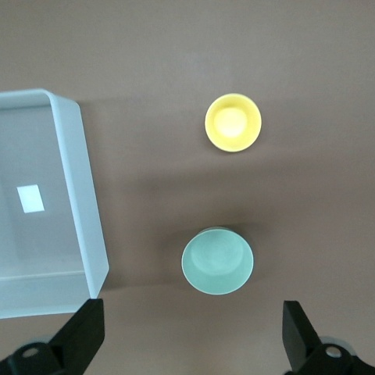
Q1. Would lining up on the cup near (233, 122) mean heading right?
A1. yep

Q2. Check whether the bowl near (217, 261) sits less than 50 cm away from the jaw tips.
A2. yep

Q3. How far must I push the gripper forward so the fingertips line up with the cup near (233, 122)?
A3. 12.8 in

